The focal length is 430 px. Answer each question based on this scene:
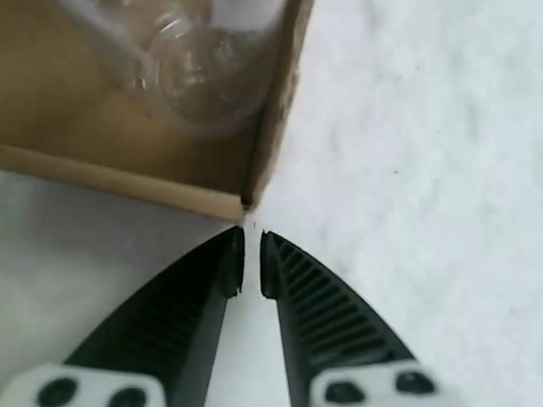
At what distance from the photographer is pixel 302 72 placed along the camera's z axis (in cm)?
15.6

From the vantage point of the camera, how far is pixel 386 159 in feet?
0.505

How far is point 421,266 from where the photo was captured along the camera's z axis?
5.96 inches

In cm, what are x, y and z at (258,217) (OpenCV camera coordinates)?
(-0.5, 0.5, 15.2)

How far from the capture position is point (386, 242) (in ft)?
0.496

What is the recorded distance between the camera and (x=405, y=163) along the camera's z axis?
154 mm

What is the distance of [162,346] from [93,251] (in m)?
0.071

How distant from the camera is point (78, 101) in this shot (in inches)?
6.19

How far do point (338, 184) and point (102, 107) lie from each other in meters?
0.090

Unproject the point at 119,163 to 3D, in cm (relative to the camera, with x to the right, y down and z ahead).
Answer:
(-5.5, -1.5, 15.6)

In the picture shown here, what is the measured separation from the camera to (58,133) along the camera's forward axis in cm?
15.6

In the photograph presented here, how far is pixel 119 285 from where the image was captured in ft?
0.489

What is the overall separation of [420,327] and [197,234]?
84 millimetres

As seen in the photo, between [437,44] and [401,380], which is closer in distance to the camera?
[401,380]

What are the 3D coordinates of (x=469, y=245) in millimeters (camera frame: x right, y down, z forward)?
(72, 15, 156)

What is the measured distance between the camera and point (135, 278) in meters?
0.150

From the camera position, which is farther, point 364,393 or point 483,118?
point 483,118

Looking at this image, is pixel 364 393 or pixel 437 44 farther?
pixel 437 44

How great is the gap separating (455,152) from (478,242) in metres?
0.033

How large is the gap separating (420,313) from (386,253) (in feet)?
0.077

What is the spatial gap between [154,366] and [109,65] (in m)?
0.115
